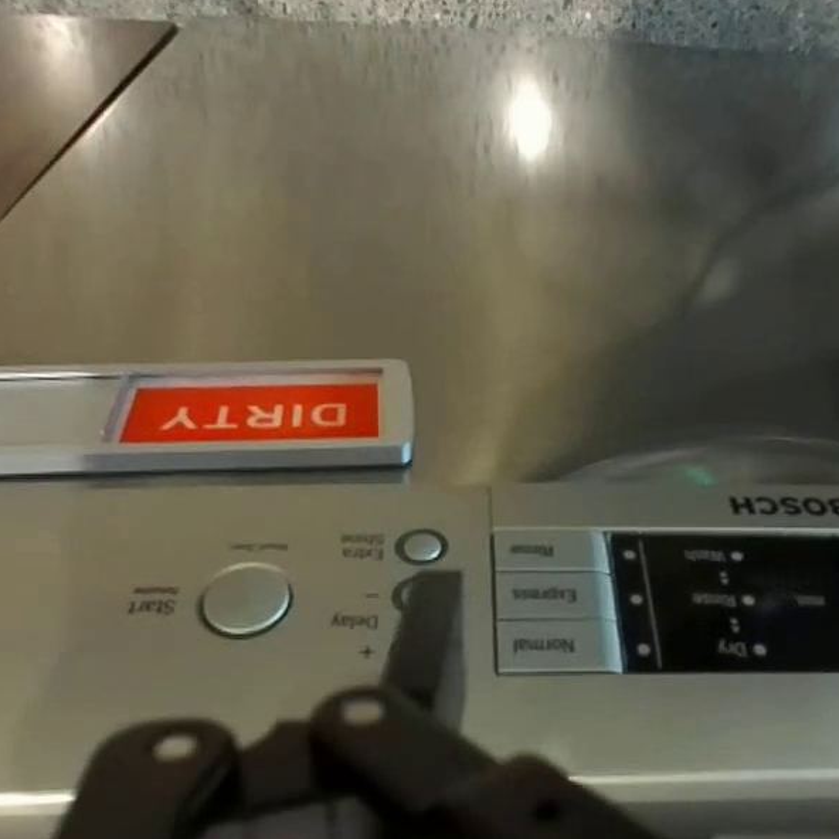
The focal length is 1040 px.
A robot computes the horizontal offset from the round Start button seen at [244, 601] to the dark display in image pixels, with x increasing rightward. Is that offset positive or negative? positive
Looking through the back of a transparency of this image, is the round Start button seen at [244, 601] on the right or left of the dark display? right
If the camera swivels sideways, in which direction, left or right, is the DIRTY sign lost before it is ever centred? right
